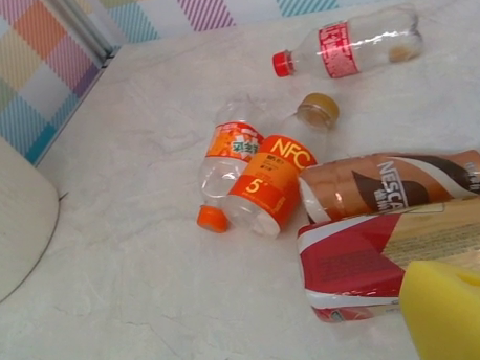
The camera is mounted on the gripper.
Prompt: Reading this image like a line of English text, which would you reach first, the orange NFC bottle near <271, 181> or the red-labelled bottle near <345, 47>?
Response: The orange NFC bottle.

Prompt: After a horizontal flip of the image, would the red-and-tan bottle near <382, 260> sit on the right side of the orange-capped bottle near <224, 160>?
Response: No.

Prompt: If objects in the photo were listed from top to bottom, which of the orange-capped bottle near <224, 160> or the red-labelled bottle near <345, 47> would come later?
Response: The orange-capped bottle.

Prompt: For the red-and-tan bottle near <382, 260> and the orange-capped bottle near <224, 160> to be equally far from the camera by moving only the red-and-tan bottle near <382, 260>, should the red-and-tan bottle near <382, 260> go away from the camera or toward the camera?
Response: Away from the camera.

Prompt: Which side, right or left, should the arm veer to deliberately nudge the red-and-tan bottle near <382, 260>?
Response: Right.

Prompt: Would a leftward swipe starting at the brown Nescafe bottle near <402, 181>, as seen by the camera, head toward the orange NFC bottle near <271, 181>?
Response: Yes.

